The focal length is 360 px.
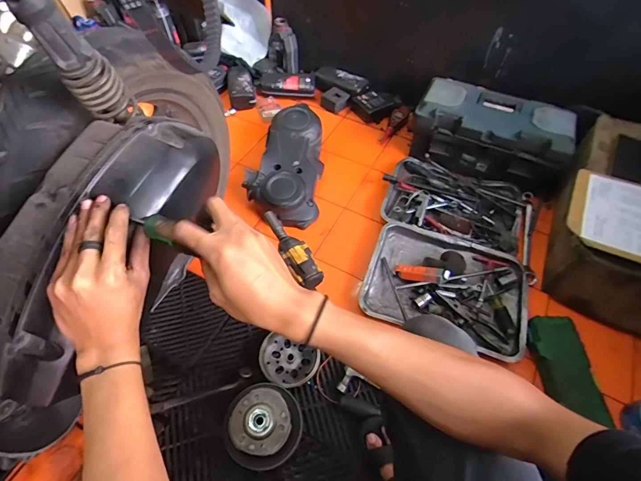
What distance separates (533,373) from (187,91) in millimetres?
923

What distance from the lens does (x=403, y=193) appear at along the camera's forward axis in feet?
3.498

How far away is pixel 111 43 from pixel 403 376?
59.7cm

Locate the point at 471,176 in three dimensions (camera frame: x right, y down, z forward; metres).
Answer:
(0.468, -0.199, 1.109)

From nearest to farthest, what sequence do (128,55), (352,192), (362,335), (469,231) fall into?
(362,335) → (128,55) → (469,231) → (352,192)

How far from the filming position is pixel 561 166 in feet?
3.094

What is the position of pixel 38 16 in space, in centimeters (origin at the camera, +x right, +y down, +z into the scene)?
(-27.4, -21.8, 34.8)

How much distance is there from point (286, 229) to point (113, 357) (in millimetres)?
712

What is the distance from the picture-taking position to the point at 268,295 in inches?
13.07

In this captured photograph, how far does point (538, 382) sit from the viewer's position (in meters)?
0.765

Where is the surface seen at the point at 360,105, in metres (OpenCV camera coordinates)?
(0.144, -0.487, 1.288)

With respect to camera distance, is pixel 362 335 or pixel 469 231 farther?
pixel 469 231

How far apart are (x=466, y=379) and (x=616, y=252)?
67.2cm

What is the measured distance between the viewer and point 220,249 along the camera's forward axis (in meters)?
0.320

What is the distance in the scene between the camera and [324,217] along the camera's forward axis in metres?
1.050

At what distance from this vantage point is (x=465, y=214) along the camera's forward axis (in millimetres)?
1030

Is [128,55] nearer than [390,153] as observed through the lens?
Yes

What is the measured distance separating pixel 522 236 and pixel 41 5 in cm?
104.8

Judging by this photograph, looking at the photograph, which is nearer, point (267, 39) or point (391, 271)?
point (391, 271)

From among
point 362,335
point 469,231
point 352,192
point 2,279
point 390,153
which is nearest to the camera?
point 362,335

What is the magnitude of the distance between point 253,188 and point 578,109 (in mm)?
1001

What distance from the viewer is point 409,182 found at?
3.523 feet

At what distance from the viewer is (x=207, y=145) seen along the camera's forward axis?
19.05 inches
